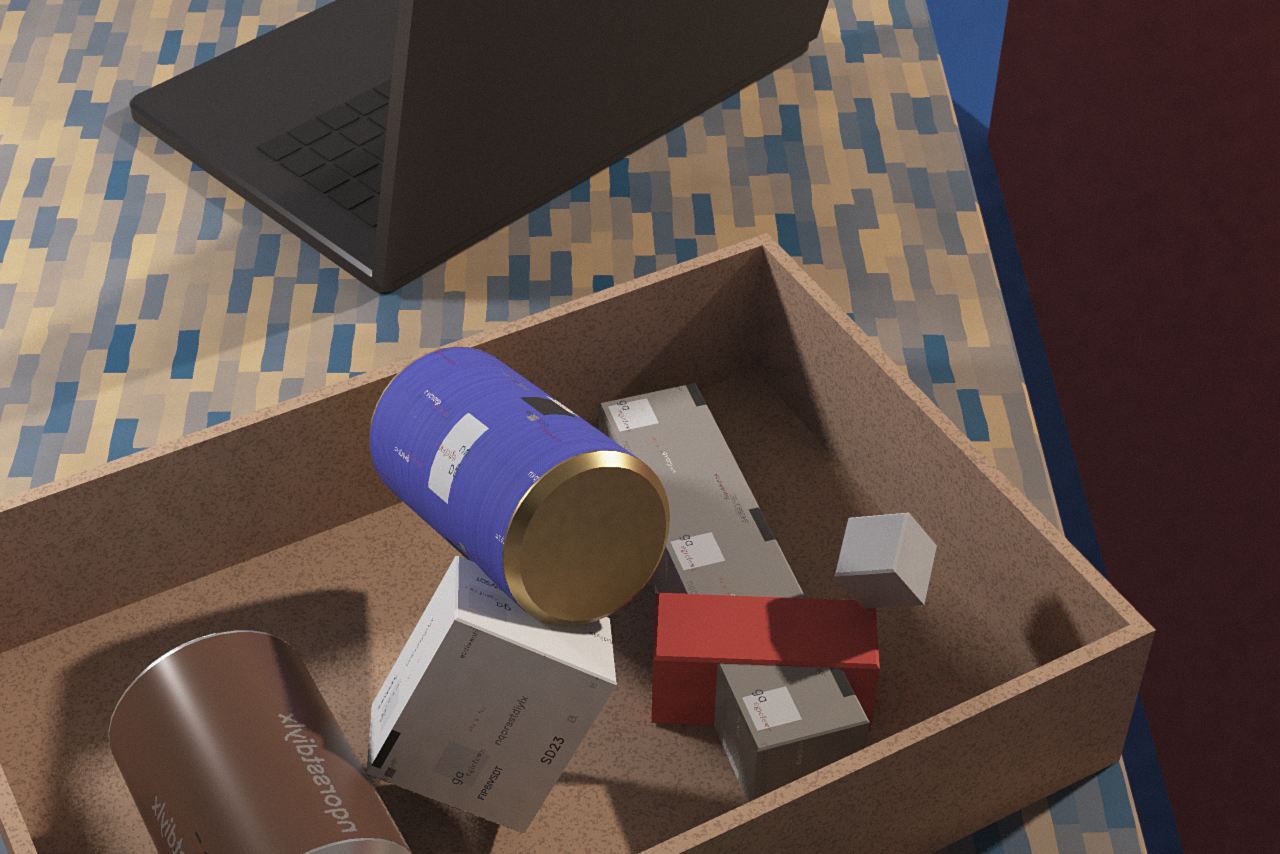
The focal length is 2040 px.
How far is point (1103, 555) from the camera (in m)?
2.116
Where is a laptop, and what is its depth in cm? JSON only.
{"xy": [455, 110], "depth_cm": 90.0}
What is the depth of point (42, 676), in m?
0.793
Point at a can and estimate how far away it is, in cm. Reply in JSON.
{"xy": [520, 485], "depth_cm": 69.1}
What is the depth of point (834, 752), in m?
0.739
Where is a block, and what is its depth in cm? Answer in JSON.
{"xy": [886, 561], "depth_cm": 74.4}
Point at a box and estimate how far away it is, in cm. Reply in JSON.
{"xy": [488, 701], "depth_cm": 70.0}
